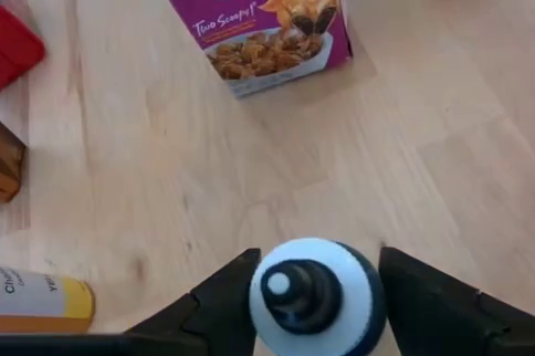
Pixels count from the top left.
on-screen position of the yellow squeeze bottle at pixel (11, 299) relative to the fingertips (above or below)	below
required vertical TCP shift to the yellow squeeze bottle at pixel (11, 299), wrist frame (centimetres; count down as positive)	3.4
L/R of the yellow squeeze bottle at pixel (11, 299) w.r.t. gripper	left
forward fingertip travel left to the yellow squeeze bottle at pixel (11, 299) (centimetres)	2.7
